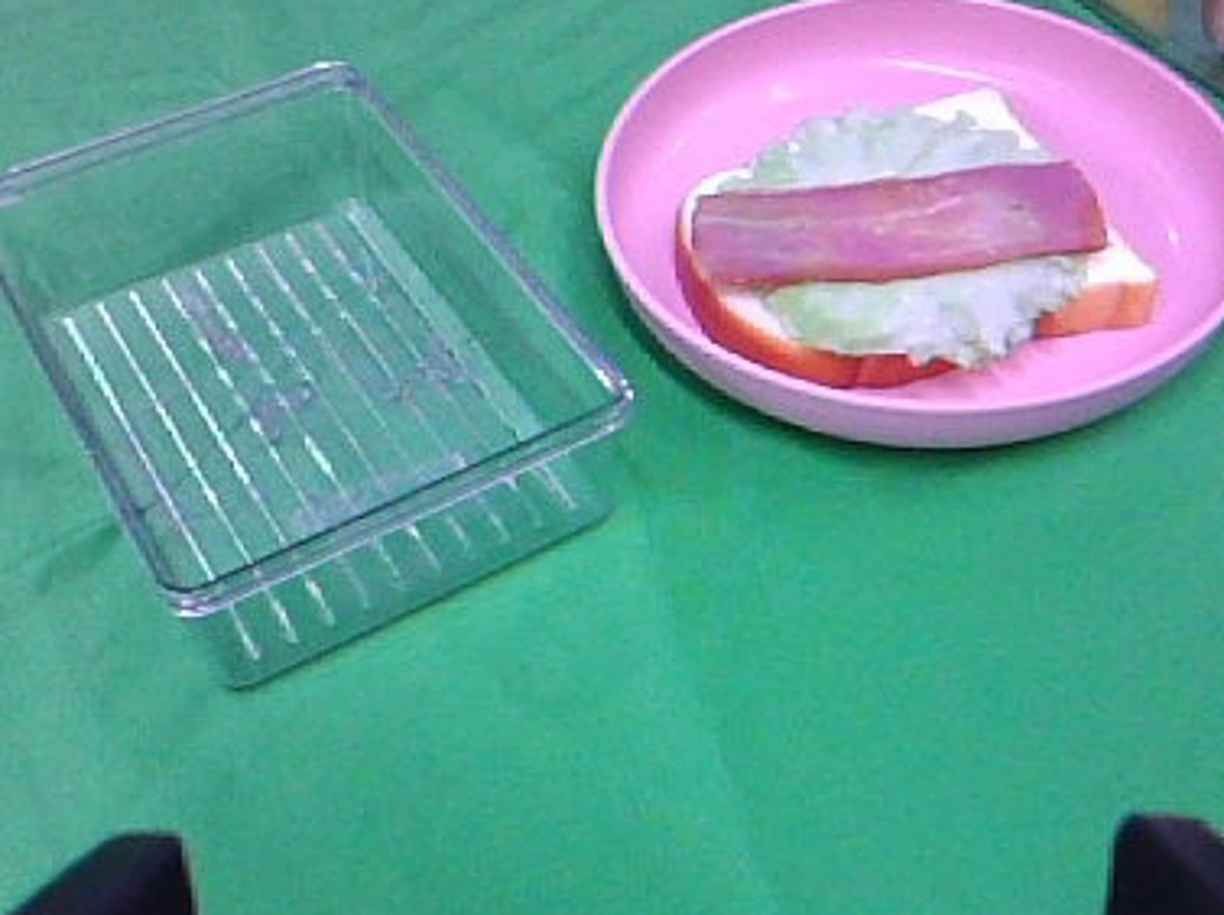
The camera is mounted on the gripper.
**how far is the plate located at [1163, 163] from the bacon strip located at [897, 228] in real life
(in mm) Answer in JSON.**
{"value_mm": 111}

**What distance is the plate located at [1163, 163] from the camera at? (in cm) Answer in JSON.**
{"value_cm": 54.4}

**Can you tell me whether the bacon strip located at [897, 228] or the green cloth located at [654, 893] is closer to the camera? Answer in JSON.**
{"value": "green cloth"}

